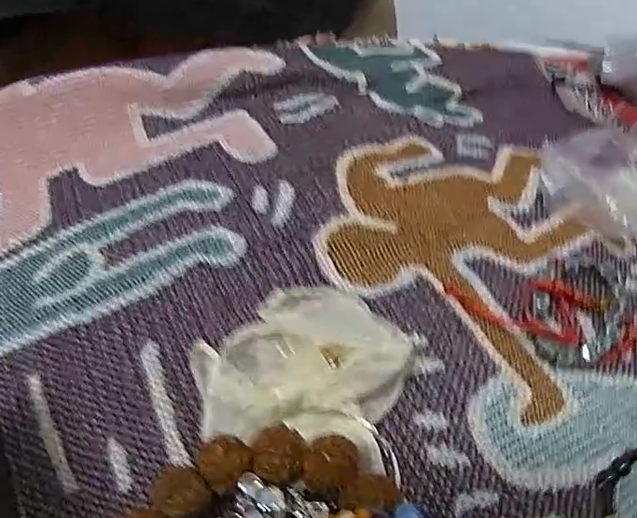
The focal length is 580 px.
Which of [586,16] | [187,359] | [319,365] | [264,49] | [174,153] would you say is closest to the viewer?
[319,365]

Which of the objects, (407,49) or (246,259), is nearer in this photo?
(246,259)

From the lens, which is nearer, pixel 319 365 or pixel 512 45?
pixel 319 365

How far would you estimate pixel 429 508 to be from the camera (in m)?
0.176

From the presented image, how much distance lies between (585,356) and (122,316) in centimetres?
19.8

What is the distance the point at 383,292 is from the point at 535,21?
2.960 ft

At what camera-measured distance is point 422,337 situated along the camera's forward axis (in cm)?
23.2

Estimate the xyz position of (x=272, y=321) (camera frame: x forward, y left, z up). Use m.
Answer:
(0.200, 0.016, -0.021)

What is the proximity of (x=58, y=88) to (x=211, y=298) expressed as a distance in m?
0.193

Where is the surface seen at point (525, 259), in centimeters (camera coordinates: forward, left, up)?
(27.3, -10.2, 0.2)

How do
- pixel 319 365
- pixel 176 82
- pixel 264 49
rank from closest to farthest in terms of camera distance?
pixel 319 365
pixel 176 82
pixel 264 49

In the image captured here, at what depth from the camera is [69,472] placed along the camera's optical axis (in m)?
0.178

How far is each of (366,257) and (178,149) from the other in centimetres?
13.5

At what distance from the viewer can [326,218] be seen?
282mm

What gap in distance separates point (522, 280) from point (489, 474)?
0.353 feet

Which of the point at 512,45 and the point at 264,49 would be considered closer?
the point at 264,49

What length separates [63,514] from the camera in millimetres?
166

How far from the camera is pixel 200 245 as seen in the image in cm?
26.2

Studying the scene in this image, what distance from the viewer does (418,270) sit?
261 mm

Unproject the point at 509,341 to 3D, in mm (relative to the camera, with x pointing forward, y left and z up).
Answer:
(233, -81, -34)

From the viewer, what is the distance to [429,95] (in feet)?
1.286

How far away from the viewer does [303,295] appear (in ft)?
0.694

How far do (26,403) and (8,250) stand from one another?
3.71 inches
